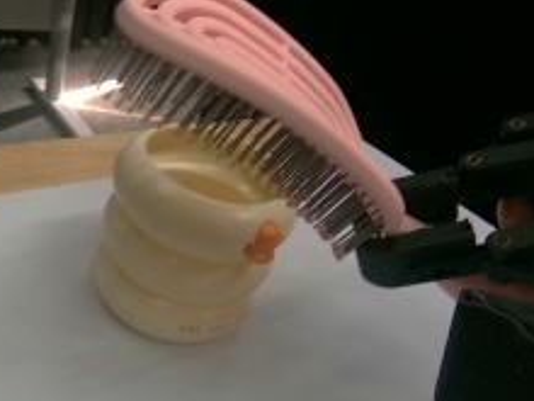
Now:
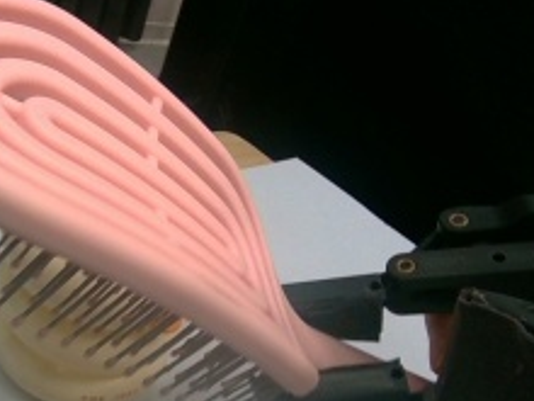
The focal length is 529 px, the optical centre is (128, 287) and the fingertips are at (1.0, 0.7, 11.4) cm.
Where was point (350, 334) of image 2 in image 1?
[432, 219]
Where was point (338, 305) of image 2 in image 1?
[420, 192]
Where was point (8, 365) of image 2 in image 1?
[110, 297]
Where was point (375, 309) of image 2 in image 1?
[450, 194]
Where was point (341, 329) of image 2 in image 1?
[423, 214]
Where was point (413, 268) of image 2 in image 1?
[480, 160]
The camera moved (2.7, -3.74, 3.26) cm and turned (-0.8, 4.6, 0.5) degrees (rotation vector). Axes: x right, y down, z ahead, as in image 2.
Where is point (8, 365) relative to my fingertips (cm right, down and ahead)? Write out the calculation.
Same point in image 1: (110, 297)
Lens distortion: small
Without the rotation = (110, 297) rotated by (0.8, -4.6, -0.5) degrees = (67, 290)
Parallax in y = 290 − 365 = -75 px
Pixels from centre = 290 − 287 = 3 px
Depth = (focal length × move down − pixels from centre × move ahead) / parallax = (529 × (-3.74) − 3 × 3.26) / (-75) = (-1978.46 − 9.78) / (-75) = -1988.24 / (-75) = 26.5 cm
Right of the camera = (x − centre x) × depth / focal length = (8 − 128) × 26.5 / 529 = -6.0 cm
Down from the camera = (y − centre y) × depth / focal length = (365 − 287) × 26.5 / 529 = 3.9 cm
From the fingertips = (right, down, depth) − fingertips = (-6.0, 3.9, 26.5) − (1.0, 0.7, 11.4) = (-7.0, 3.2, 15.1) cm
Between the fingers? no
